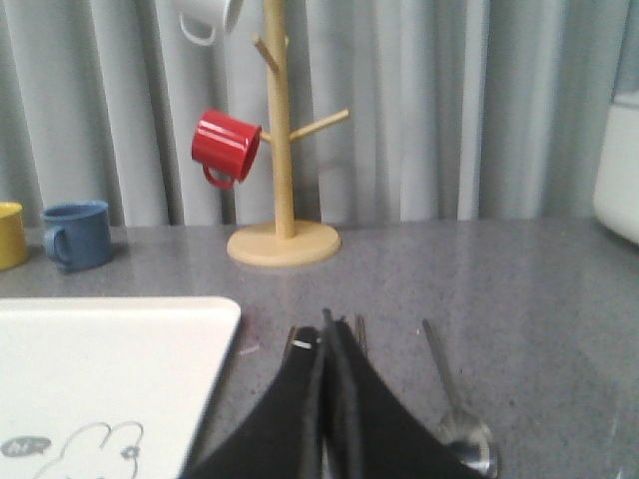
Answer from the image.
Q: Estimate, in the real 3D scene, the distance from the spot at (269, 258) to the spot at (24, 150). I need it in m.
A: 0.438
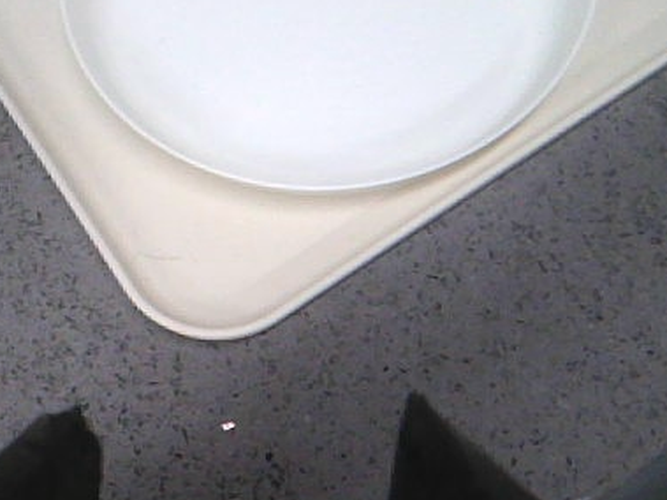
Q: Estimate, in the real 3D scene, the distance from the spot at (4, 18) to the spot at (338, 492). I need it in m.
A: 0.211
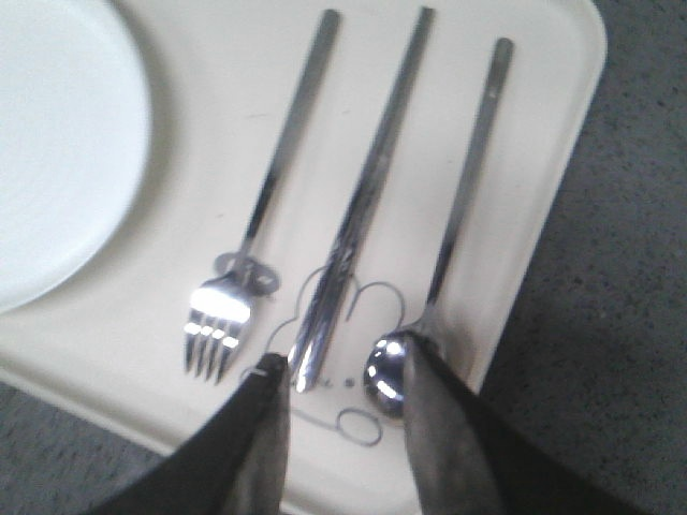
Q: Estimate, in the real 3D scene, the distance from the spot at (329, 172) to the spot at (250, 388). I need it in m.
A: 0.165
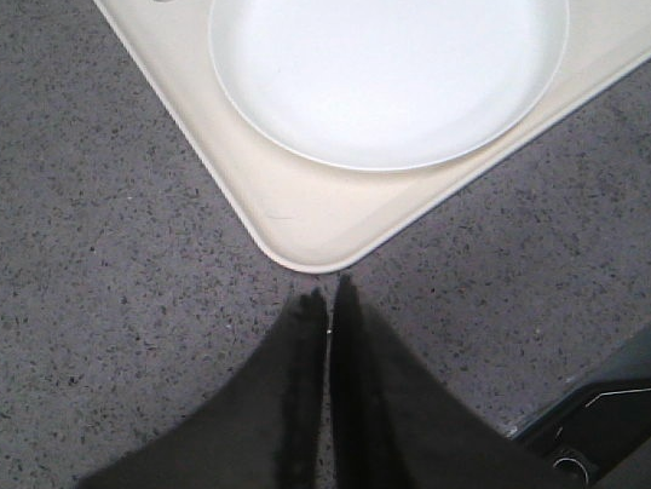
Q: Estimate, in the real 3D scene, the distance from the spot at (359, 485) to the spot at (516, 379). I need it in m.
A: 0.189
